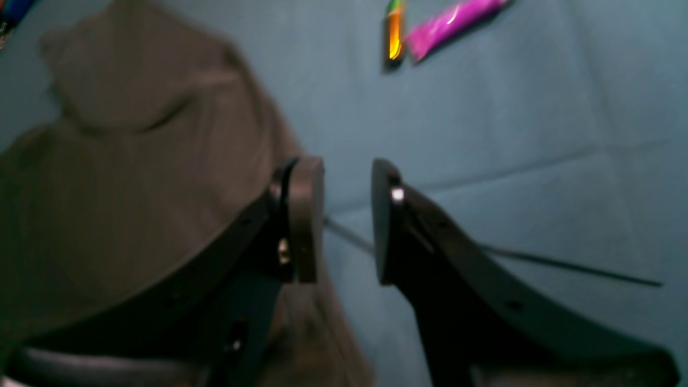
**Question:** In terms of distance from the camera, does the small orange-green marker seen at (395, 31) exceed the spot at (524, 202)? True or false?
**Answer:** true

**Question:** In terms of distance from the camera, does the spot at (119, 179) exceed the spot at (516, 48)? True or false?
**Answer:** true

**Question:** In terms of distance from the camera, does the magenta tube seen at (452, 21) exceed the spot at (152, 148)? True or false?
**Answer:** false

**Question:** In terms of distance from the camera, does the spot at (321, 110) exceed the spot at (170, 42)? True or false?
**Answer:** false

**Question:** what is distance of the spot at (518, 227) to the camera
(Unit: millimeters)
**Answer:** 210 mm

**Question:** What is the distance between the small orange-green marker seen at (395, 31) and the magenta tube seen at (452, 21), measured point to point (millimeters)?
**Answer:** 45 mm

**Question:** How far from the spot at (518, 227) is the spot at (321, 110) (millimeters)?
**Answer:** 179 mm

